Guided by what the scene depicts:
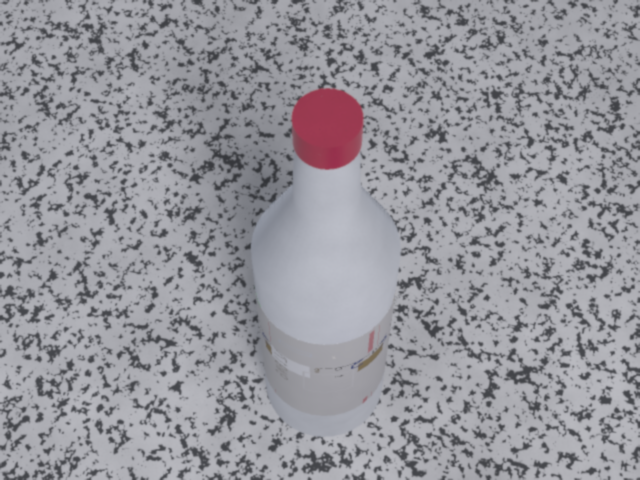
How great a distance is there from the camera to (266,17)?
0.870m

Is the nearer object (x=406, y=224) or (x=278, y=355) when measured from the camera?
(x=278, y=355)

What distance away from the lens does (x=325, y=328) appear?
1.830 feet

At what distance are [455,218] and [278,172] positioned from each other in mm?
131

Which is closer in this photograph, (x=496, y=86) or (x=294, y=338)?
(x=294, y=338)

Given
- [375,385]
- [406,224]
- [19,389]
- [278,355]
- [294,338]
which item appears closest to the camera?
[294,338]

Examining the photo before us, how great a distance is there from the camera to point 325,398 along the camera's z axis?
0.646 meters

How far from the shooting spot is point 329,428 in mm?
694

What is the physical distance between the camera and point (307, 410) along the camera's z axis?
2.193 ft

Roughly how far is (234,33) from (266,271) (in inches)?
14.32

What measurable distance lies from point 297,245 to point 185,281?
25.3 cm

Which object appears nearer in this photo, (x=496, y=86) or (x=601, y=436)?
(x=601, y=436)

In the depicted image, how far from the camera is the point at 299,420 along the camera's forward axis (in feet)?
2.265

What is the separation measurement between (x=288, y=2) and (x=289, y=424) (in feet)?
1.144

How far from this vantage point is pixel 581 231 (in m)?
0.779

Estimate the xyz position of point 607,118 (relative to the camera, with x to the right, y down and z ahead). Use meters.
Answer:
(0.214, -0.090, 0.825)

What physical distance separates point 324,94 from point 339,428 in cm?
29.3

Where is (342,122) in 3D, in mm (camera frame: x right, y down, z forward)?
(9, -49, 460)

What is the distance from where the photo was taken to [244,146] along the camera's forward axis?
31.99 inches

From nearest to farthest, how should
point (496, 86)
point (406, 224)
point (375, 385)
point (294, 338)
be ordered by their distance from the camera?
point (294, 338)
point (375, 385)
point (406, 224)
point (496, 86)

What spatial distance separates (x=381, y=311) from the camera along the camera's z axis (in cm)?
57.1

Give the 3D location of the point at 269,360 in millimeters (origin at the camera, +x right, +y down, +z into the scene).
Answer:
(-29, 70, 641)

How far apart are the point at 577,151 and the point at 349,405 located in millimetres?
278
